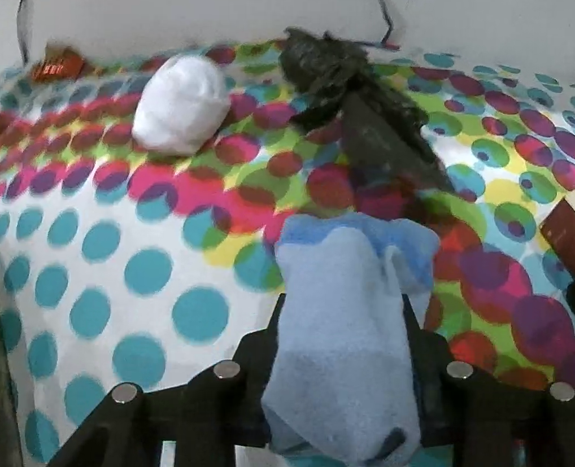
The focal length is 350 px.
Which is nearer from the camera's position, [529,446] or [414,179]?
[529,446]

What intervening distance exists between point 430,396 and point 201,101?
157 millimetres

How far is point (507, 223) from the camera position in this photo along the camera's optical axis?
143 mm

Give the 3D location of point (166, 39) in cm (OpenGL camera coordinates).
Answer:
(-11.3, 16.6, -25.7)

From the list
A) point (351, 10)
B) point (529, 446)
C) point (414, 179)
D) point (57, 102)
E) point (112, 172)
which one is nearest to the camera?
point (529, 446)

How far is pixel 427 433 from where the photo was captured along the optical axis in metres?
0.063

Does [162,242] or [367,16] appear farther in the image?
[367,16]

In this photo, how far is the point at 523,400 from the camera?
0.203 feet

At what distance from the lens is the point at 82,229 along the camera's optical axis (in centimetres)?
16.3

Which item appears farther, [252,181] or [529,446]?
[252,181]

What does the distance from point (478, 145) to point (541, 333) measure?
0.113m

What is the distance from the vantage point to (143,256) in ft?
0.497

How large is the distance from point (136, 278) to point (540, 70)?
336 mm

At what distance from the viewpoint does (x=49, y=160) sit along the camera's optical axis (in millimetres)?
200

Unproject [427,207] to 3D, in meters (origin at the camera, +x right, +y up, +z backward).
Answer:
(0.066, 0.012, -0.153)

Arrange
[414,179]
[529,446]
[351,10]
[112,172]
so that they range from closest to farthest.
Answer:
[529,446]
[414,179]
[112,172]
[351,10]

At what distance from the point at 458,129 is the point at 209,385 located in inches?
7.35

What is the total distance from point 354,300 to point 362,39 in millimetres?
231

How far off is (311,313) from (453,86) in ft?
0.655

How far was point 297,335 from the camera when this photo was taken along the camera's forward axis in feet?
0.278

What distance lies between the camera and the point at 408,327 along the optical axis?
0.300ft

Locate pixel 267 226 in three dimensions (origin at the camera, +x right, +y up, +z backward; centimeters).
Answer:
(-0.9, 0.3, -15.5)

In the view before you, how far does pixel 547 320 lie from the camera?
11.4 cm
